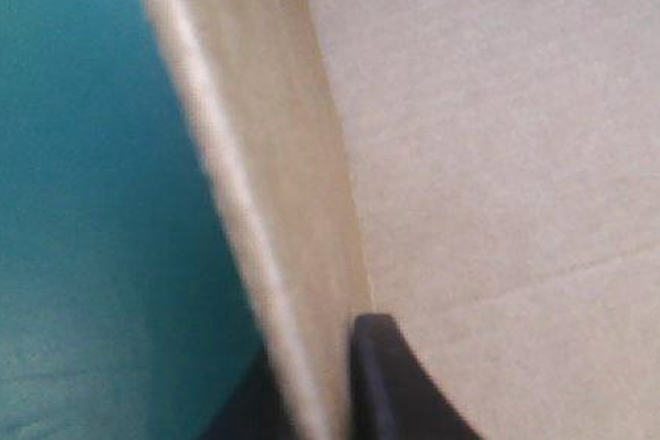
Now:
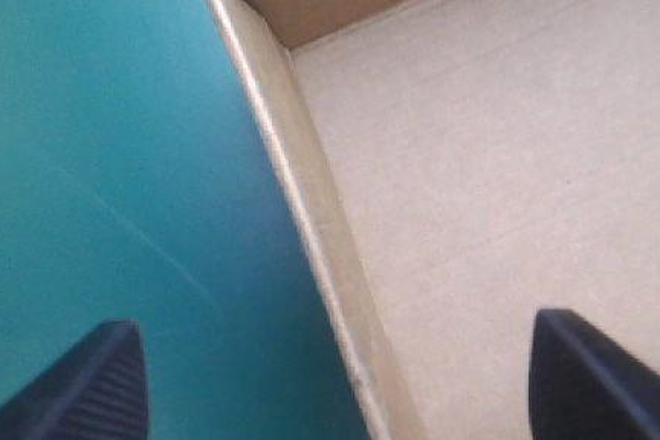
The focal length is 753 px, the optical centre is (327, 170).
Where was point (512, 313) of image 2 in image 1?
[594, 386]
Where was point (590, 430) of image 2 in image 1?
on the gripper
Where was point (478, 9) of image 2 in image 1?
out of view
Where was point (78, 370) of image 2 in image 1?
on the gripper
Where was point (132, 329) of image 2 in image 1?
on the gripper
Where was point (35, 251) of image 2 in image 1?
out of view
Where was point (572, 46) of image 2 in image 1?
out of view
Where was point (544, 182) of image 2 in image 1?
out of view
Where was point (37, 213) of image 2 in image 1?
out of view
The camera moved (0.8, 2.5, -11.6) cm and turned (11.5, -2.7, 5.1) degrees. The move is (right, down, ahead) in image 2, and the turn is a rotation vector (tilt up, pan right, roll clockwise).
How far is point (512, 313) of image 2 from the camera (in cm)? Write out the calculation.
Match in image 1: (594, 386)
Lens distortion: small
Without the rotation = (594, 386) rotated by (-11.5, 2.7, -5.1) degrees = (686, 538)
Shift in y = 538 - 313 = 225 px
Pixels from centre = 538 - 170 = 368 px
Depth = (focal length × move down - pixels from centre × move ahead) / shift = (753 × 2.5 - 368 × (-11.6)) / 225 = (1882.5 - (-4268.8)) / 225 = 6151.3 / 225 = 27.3 cm
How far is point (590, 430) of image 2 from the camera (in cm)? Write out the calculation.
Match in image 1: it moves with the camera, so can't triangulate
Depth by eye ≈ 9.5 cm
